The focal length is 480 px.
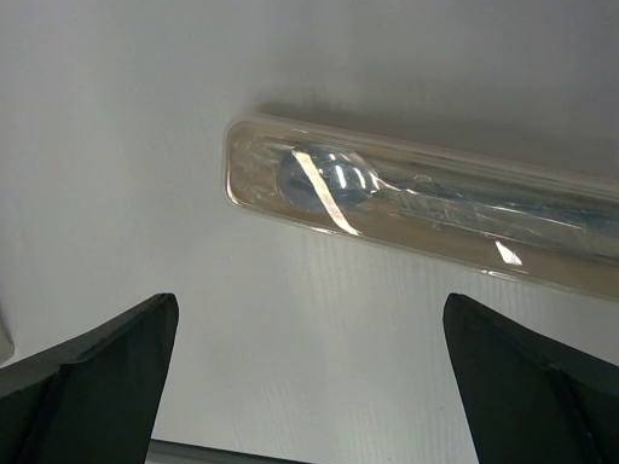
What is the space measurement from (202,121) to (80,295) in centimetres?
18.2

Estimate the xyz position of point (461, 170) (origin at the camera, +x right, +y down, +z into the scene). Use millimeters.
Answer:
(67, -27, 210)

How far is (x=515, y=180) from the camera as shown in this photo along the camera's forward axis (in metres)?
0.202

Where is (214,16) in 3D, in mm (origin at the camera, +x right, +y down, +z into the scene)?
(-48, -109, 242)

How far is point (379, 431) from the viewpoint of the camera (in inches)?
11.61

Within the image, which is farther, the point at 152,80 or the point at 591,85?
the point at 152,80

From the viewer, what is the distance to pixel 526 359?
9.1cm

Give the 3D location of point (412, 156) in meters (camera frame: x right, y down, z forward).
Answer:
(0.047, -0.034, 0.216)

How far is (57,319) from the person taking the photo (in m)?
0.377

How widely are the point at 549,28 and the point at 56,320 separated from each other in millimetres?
387

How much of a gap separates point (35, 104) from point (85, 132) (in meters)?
0.041

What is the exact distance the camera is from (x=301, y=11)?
0.737ft

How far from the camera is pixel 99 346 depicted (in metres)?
0.098

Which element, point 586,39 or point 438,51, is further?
point 438,51

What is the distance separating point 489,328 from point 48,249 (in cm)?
33.7

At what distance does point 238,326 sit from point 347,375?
7.7 cm

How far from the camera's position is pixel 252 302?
0.972 ft

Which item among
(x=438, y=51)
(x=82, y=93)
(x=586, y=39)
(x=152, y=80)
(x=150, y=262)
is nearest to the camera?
(x=586, y=39)

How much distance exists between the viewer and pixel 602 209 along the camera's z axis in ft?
0.629

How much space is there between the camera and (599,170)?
201mm

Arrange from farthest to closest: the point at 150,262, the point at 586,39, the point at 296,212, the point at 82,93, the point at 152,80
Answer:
the point at 150,262, the point at 82,93, the point at 152,80, the point at 296,212, the point at 586,39

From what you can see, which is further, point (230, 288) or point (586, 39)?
point (230, 288)

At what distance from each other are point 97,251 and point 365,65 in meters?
0.227
